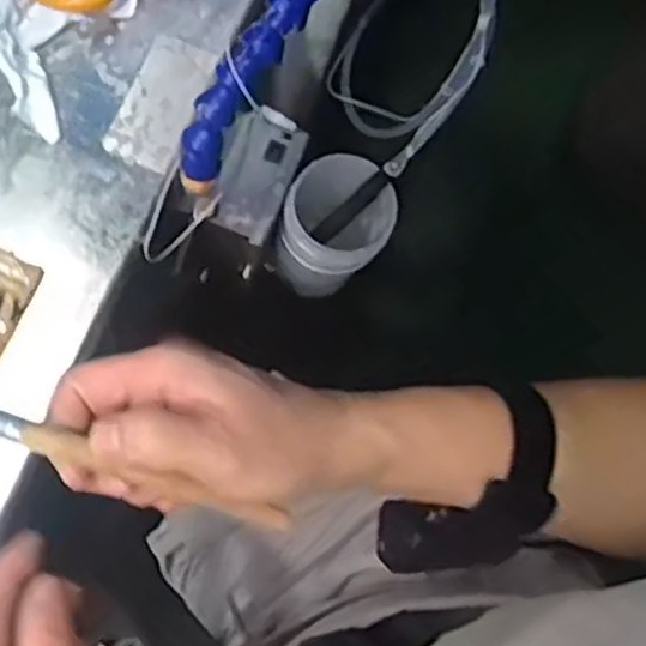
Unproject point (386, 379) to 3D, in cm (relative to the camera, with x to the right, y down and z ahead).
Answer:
(7.7, 7.1, 110.7)

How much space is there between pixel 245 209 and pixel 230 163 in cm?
3.3

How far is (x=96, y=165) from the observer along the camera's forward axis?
50.0cm

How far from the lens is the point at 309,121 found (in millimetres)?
760

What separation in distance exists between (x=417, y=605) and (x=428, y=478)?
4.61 inches

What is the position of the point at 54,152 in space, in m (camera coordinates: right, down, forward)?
(-0.167, -0.106, 0.498)

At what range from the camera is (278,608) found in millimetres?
551

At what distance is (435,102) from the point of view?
56.9 cm

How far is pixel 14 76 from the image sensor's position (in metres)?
0.487

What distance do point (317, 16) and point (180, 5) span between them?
0.138 m

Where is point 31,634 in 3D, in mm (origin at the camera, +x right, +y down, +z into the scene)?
(-124, 132, 348)

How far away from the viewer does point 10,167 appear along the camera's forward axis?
1.622 feet

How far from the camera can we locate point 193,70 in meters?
0.524

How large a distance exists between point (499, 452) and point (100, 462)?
0.182 m

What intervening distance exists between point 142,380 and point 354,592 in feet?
0.803

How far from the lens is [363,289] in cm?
128.5

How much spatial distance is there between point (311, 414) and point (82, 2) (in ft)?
1.020

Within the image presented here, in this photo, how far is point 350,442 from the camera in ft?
1.202
